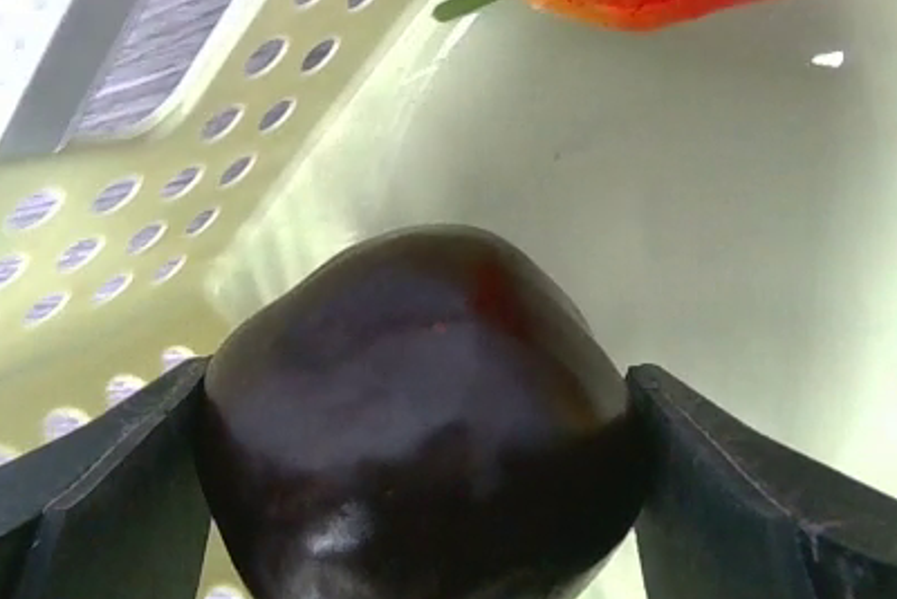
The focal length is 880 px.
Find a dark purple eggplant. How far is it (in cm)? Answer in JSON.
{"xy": [429, 454], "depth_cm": 10.9}
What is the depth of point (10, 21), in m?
0.102
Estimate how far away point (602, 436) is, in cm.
11.8
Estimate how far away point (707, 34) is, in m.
0.148
